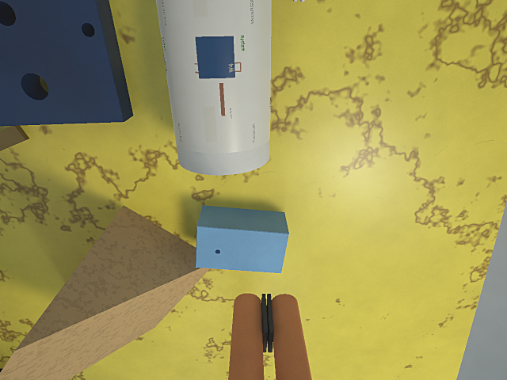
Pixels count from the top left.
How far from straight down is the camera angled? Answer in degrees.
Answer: 27 degrees
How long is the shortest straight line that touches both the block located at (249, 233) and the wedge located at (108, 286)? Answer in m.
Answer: 0.007 m
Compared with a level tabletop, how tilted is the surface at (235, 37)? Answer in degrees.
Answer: 22 degrees
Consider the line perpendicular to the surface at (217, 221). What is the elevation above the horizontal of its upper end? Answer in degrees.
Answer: 0 degrees
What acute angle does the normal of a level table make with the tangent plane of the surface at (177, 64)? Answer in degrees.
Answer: 50 degrees
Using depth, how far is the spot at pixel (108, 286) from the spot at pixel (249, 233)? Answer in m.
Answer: 0.111 m
